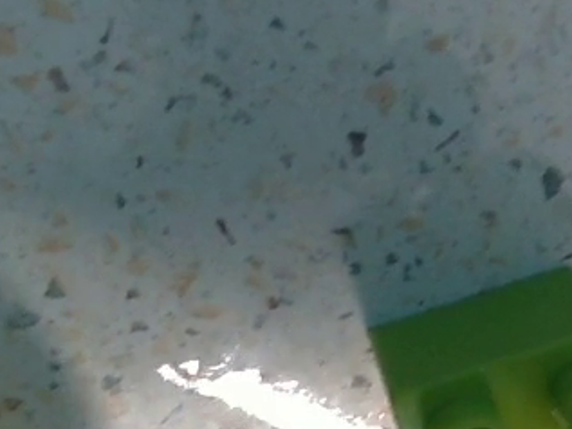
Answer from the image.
viewer distance to the point at (331, 116): 9 cm
estimated 3D distance, the point at (58, 388) to the lime two-by-two brick at pixel (522, 401): 6 cm
depth to the lime two-by-two brick at pixel (522, 401): 8 cm
